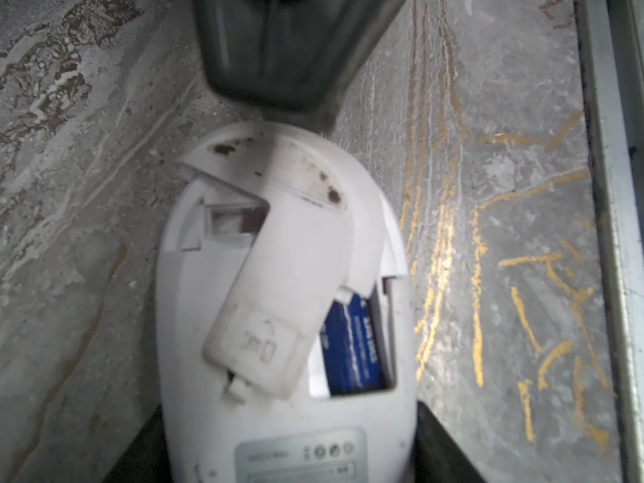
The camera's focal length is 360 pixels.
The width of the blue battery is 1.2 centimeters.
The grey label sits 7.3 centimeters from the camera.
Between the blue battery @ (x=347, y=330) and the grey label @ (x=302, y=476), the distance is 2.9 centimeters.
